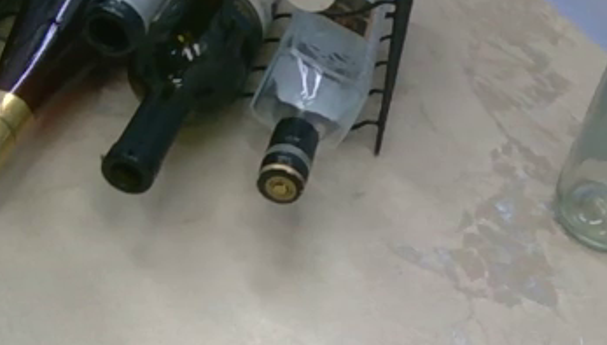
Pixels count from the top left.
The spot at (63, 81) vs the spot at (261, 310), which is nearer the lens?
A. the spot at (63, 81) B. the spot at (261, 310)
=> B. the spot at (261, 310)
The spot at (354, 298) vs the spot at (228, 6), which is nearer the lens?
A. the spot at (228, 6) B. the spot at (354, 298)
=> B. the spot at (354, 298)
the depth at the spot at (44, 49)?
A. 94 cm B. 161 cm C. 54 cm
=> C. 54 cm
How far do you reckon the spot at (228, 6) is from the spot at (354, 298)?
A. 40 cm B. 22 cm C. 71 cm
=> B. 22 cm
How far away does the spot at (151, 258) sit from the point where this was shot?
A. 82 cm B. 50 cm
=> B. 50 cm
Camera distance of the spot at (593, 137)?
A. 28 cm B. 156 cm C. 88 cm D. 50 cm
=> D. 50 cm
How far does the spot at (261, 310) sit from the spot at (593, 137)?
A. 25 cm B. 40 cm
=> A. 25 cm
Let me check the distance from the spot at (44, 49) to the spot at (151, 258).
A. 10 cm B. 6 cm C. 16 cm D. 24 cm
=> C. 16 cm
